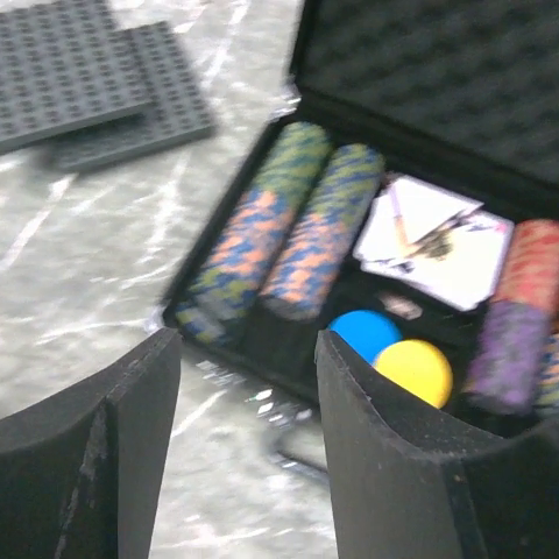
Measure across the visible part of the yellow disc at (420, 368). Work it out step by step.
Physical span ≈ 4.9 cm
Endpoints: (387, 347), (451, 387)
Apparent span = sqrt((451 - 387)^2 + (387 - 347)^2) = 75 px
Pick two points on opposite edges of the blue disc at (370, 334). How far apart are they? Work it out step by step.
Physical span ≈ 3.5 cm
Endpoints: (347, 313), (385, 347)
Apparent span = sqrt((385 - 347)^2 + (347 - 313)^2) = 51 px
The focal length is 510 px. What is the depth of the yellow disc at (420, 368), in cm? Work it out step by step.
Depth = focal length * physical span / apparent span = 510 * 4.9 / 75 = 33.3 cm
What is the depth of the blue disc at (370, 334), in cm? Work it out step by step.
Depth = focal length * physical span / apparent span = 510 * 3.5 / 51 = 35.0 cm
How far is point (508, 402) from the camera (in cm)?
30.5
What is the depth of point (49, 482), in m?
0.061
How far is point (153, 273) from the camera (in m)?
0.380
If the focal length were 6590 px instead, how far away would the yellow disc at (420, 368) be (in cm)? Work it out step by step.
Depth = focal length * physical span / apparent span = 6590 * 4.9 / 75 = 430.5 cm
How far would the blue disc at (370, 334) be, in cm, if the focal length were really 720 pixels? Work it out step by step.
Depth = focal length * physical span / apparent span = 720 * 3.5 / 51 = 49.4 cm
